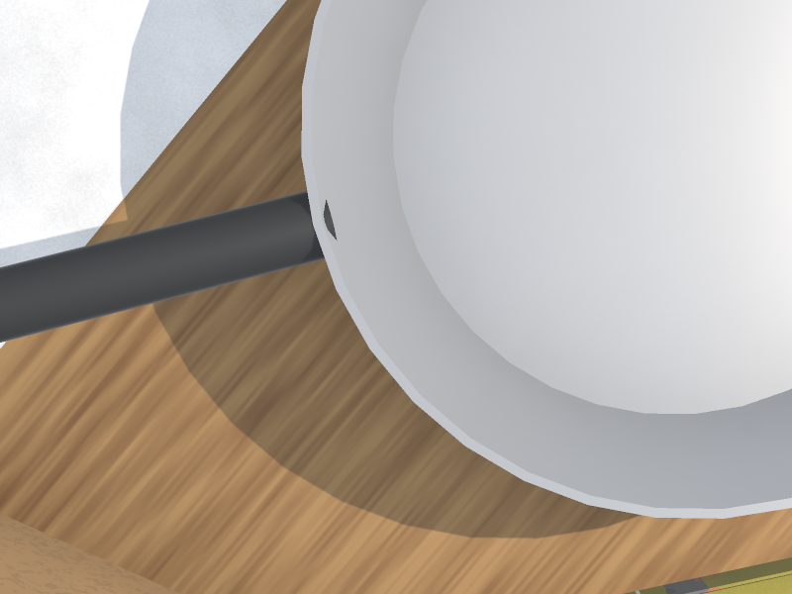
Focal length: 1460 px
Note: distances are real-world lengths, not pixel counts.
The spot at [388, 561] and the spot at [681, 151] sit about 6.6 inches from each other.
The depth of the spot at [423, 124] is 19.1 inches.
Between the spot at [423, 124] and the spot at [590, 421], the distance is 4.4 inches.
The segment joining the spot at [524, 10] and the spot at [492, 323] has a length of 4.1 inches.
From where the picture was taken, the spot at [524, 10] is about 19.0 inches away.
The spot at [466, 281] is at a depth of 19.1 inches.
